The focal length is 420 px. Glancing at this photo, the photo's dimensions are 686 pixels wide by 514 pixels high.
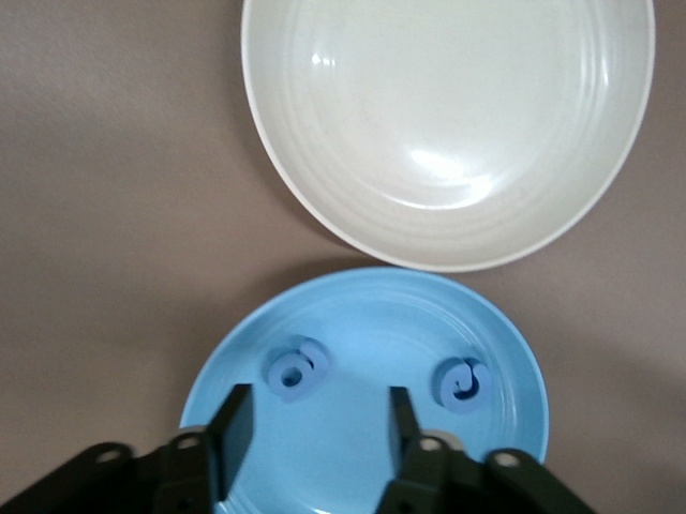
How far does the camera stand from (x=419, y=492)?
9.0 centimetres

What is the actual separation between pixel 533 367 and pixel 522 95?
14.4 cm

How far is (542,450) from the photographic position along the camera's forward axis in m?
0.23

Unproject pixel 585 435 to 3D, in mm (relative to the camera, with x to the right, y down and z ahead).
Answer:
(155, 112, 266)

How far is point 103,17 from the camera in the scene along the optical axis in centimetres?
18.8

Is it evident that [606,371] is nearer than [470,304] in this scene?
No

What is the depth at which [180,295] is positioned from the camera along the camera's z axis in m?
0.21

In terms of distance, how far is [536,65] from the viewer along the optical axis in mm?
215

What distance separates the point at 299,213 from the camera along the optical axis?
0.22 metres

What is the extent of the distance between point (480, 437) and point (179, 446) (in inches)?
7.51

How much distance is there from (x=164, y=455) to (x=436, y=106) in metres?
0.19

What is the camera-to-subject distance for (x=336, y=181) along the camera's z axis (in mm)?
204

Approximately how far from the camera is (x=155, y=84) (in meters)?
0.20

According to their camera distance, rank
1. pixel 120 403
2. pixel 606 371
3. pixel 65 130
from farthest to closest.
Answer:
pixel 606 371, pixel 120 403, pixel 65 130

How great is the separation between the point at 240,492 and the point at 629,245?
10.49 inches

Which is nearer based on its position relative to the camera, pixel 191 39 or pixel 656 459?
pixel 191 39

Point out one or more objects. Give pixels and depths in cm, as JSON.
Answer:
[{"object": "blue plate", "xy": [504, 343], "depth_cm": 22.4}]

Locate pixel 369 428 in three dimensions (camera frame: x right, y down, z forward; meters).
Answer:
(0.013, 0.096, 0.237)
